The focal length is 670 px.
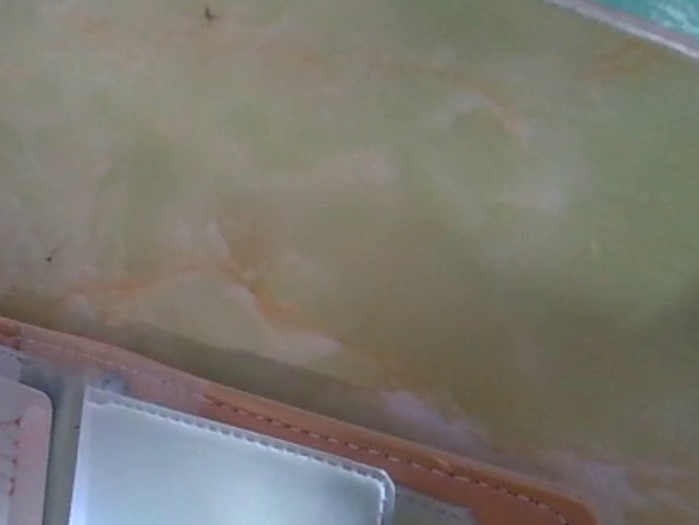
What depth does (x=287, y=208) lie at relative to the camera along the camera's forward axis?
104 mm

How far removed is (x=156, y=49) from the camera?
11.4 centimetres

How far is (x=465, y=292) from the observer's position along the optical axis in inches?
3.68

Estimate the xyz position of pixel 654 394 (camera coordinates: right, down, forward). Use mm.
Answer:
(37, 16, 84)

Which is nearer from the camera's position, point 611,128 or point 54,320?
point 611,128

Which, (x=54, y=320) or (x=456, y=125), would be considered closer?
(x=456, y=125)

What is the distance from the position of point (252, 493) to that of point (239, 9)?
0.246 ft

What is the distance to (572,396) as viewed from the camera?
8.8cm

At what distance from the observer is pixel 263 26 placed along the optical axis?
0.106 meters

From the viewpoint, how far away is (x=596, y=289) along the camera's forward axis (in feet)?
0.286

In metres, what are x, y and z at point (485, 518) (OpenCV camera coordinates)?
(0.019, 0.035, 0.091)

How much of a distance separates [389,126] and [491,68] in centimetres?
1.5

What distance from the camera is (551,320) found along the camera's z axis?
89 mm

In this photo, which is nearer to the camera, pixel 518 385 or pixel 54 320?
pixel 518 385

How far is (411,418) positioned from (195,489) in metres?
0.036

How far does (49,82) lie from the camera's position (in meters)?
0.124

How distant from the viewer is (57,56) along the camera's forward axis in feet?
0.402

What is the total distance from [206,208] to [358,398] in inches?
1.56

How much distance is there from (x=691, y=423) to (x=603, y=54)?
4.6 centimetres

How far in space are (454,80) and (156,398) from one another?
6.6 cm

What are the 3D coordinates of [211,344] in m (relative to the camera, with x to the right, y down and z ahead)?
(-0.023, 0.014, 0.110)
